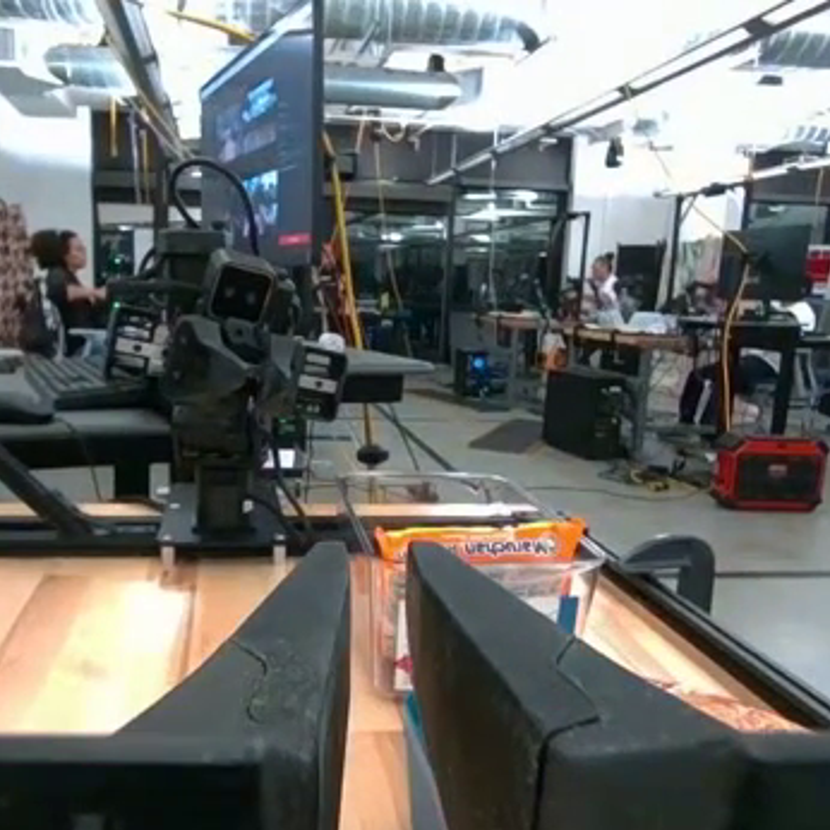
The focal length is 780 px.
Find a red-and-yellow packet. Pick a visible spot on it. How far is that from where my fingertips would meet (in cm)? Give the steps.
Where the fingertips would meet: pixel (388, 569), depth: about 10.9 cm
Red-and-yellow packet: pixel (543, 540), depth: about 49.7 cm
Ahead = object depth - fingertip depth = 49.7 - 10.9 = 38.8 cm
Right of the fingertips: about 13.6 cm
Down from the fingertips: about 4.8 cm
Distance = sqrt(ahead^2 + right^2 + down^2) = sqrt(38.8^2 + 13.6^2 + 4.8^2) = 41.4 cm
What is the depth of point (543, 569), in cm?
48.5
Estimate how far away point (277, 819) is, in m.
0.036
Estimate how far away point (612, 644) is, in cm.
59.2
